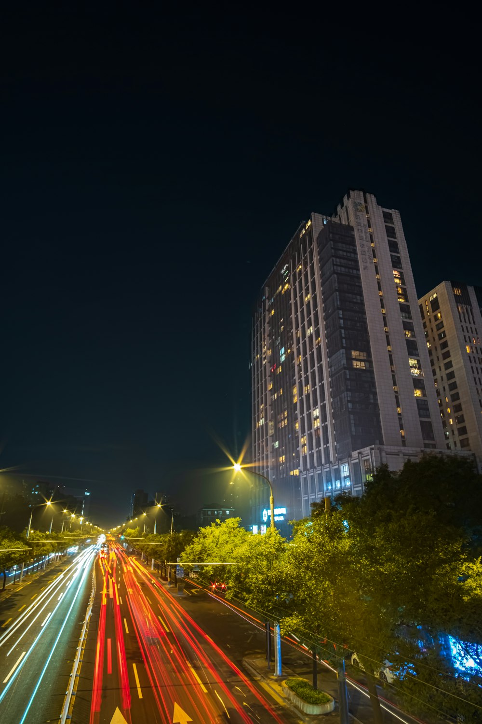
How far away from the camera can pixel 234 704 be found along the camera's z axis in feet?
69.8

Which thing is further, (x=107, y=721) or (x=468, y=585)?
(x=107, y=721)

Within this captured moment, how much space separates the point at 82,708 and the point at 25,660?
36.9 feet

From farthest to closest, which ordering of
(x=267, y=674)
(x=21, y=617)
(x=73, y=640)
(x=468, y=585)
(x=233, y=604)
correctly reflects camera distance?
(x=233, y=604) → (x=21, y=617) → (x=73, y=640) → (x=267, y=674) → (x=468, y=585)

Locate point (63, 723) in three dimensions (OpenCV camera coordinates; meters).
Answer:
(-8.76, 17.78, 18.69)

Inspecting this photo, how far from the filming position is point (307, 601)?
18391 mm

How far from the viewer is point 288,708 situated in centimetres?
2133

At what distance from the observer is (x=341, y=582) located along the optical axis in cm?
1719

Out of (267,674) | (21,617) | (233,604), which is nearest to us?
(267,674)

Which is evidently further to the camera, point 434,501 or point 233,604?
point 233,604

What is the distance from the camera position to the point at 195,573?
62.5 metres

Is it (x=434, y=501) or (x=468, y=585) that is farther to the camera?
(x=434, y=501)

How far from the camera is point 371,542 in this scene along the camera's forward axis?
703 inches

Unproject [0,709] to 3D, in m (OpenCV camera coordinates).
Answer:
(-12.99, 18.78, 20.50)

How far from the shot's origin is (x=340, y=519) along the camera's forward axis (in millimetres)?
19906

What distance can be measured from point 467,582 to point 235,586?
1834 centimetres

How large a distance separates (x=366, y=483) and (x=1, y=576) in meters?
65.4

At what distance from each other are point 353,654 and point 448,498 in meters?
20.9

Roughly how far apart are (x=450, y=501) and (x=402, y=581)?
25.3 m

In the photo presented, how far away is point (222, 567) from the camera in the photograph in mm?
36656

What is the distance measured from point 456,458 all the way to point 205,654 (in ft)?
115

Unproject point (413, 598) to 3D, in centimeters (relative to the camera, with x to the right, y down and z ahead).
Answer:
(696, 955, 1532)

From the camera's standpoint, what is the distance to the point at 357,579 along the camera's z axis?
16938 millimetres
